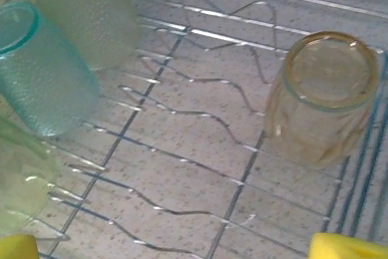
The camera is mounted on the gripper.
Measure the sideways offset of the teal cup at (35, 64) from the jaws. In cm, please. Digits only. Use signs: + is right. -9.9
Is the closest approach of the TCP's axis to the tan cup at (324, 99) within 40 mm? nope
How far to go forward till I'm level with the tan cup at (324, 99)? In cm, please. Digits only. 14.1
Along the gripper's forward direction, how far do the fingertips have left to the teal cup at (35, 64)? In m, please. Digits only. 0.203
